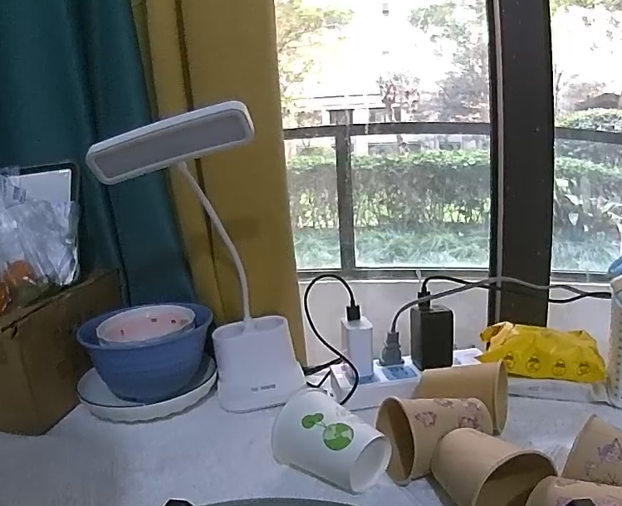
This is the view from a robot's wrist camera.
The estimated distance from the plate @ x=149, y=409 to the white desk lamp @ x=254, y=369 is 13cm.
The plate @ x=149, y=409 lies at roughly 51cm from the camera.
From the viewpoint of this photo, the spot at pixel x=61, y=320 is 55cm away.
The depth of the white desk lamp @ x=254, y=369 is 57cm.
